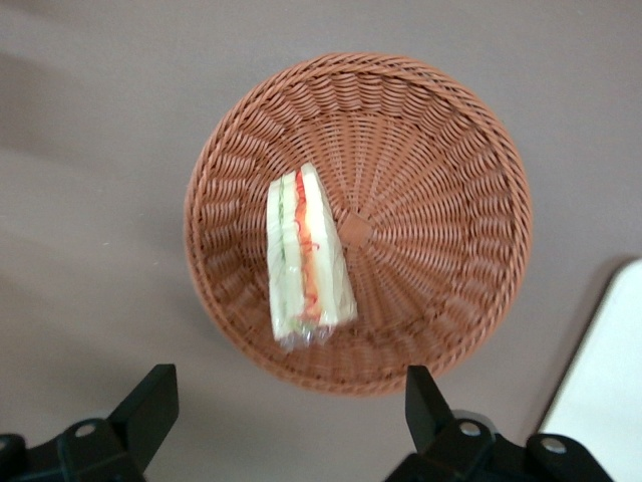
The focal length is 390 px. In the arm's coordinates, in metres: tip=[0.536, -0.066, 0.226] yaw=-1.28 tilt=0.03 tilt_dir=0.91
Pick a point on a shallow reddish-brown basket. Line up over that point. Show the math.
Shallow reddish-brown basket: at (431, 151)
Going straight down, the gripper lands at: (308, 299)
Error right in the picture ~ 0.110 m
Error up in the picture ~ 0.109 m
Picture right, in the arm's axes = (cos(yaw), sin(yaw)) = (cos(-1.28), sin(-1.28)) = (0.287, -0.958)
Picture up, in the arm's axes = (-sin(yaw), cos(yaw)) = (0.958, 0.287)
Move = error right * picture right + error up * picture up = 0.110 * (0.287, -0.958) + 0.109 * (0.958, 0.287) = (0.136, -0.074) m
Goal = tip + move = (0.536, -0.066) + (0.136, -0.074) = (0.672, -0.140) m
Length of the move = sqrt(0.136**2 + (-0.074)**2) = 0.155 m
Lined up already (within 0.02 m)? 0.155 >= 0.02, so no
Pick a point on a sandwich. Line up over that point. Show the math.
Sandwich: at (304, 256)
Going straight down, the gripper lands at: (308, 299)
Error right in the picture ~ -0.003 m
Error up in the picture ~ 0.027 m
Picture right, in the arm's axes = (cos(yaw), sin(yaw)) = (cos(-1.28), sin(-1.28)) = (0.287, -0.958)
Picture up, in the arm's axes = (-sin(yaw), cos(yaw)) = (0.958, 0.287)
Move = error right * picture right + error up * picture up = -0.003 * (0.287, -0.958) + 0.027 * (0.958, 0.287) = (0.025, 0.011) m
Goal = tip + move = (0.536, -0.066) + (0.025, 0.011) = (0.561, -0.055) m
Length of the move = sqrt(0.025**2 + 0.011**2) = 0.027 m
Lined up already (within 0.02 m)? 0.027 >= 0.02, so no
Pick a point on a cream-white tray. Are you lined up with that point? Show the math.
Cream-white tray: at (606, 392)
Going straight down, the gripper lands at: (308, 299)
Error right in the picture ~ 0.304 m
Error up in the picture ~ -0.138 m
Picture right, in the arm's axes = (cos(yaw), sin(yaw)) = (cos(-1.28), sin(-1.28)) = (0.287, -0.958)
Picture up, in the arm's axes = (-sin(yaw), cos(yaw)) = (0.958, 0.287)
Move = error right * picture right + error up * picture up = 0.304 * (0.287, -0.958) + (-0.138) * (0.958, 0.287) = (-0.045, -0.331) m
Goal = tip + move = (0.536, -0.066) + (-0.045, -0.331) = (0.491, -0.397) m
Length of the move = sqrt((-0.045)**2 + (-0.331)**2) = 0.334 m
Lined up (within 0.02 m)? 0.334 >= 0.02, so no
